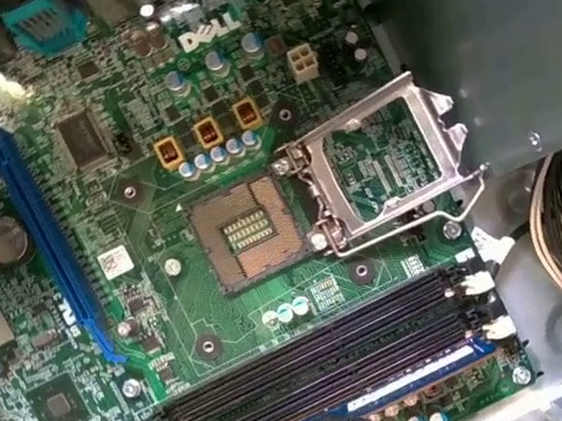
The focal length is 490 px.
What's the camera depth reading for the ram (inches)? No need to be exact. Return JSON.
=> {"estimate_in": 7}
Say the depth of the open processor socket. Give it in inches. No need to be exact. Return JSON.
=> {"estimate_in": 8}
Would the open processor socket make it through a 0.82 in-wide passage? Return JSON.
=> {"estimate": false}
